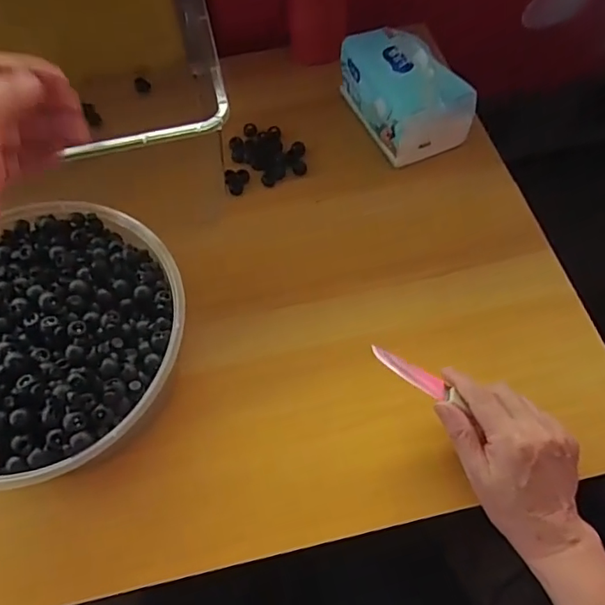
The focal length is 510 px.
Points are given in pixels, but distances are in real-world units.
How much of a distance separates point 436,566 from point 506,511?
5.13 inches

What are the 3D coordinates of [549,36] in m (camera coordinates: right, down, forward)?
(0.423, -0.457, 0.878)

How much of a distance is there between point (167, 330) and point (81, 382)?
7.2cm

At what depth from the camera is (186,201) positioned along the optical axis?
0.561 metres

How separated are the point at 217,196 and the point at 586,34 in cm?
72.0

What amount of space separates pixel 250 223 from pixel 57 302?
0.760 feet

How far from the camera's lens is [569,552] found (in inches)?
14.17

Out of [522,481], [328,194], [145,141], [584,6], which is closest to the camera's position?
[522,481]

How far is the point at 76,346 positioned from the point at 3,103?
16.8 cm

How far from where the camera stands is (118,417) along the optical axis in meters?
0.364

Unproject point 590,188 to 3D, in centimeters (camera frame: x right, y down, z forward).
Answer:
(69.0, -27.2, 122.4)

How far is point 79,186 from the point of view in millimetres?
523

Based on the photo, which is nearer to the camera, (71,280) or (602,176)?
(71,280)

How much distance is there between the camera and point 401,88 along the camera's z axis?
53.5cm

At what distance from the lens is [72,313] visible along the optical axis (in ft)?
1.311

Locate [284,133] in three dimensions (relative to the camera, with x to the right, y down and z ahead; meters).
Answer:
(-0.021, -0.200, 0.605)

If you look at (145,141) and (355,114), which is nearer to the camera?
(145,141)

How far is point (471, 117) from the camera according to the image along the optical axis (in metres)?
0.566

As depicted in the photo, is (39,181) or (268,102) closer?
(39,181)

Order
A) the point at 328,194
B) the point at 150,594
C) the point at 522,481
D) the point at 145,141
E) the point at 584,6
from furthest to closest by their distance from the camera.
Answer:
the point at 584,6 → the point at 328,194 → the point at 150,594 → the point at 145,141 → the point at 522,481

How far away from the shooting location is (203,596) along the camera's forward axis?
468 millimetres

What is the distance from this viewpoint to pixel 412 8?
3.137 ft

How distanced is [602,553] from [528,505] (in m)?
0.073
